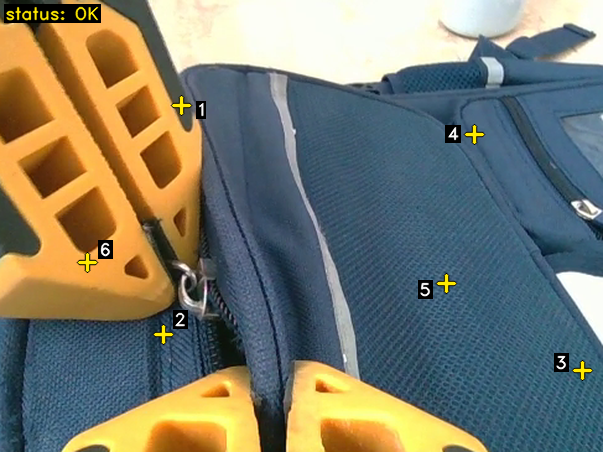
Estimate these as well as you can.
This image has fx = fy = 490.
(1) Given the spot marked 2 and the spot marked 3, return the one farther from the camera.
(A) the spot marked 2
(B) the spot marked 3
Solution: B
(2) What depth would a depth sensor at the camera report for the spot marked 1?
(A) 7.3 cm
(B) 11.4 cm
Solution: B
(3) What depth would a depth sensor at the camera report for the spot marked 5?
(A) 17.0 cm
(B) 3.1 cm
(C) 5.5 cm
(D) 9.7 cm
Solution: A
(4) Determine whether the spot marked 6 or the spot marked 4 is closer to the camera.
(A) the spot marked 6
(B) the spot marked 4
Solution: A
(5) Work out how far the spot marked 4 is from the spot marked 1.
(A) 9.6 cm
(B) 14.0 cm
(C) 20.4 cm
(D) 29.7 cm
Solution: C
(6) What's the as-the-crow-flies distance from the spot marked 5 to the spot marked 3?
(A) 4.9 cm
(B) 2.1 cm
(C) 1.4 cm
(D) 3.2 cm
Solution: A
